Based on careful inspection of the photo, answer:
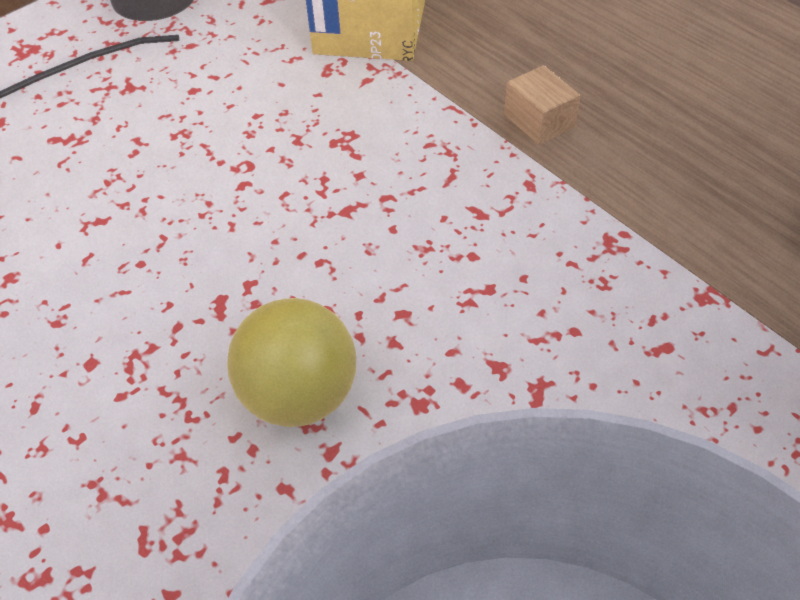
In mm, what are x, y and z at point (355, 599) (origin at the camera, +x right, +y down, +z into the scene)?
(-16, 111, 310)

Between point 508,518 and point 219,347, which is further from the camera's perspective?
point 219,347

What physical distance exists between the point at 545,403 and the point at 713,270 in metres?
0.122

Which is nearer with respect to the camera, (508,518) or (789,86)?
(508,518)

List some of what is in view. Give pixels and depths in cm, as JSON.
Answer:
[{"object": "ball", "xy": [291, 362], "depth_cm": 34.3}]

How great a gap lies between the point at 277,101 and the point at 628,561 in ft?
1.125

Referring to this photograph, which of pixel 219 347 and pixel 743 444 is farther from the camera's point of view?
pixel 219 347

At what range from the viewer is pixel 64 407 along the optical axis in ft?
1.287

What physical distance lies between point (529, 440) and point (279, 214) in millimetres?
244

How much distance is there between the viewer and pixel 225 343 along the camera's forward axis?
0.412 metres

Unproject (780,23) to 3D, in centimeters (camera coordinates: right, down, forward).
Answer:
(25.3, -18.4, 55.6)

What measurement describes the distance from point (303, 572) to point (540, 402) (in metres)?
0.166

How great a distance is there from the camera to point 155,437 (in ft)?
1.252

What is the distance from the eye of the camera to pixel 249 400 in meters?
0.353

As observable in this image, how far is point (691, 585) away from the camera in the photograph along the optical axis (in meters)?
0.305

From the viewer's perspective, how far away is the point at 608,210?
1.504ft

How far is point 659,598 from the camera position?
0.327 m

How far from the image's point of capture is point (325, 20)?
52.5 cm
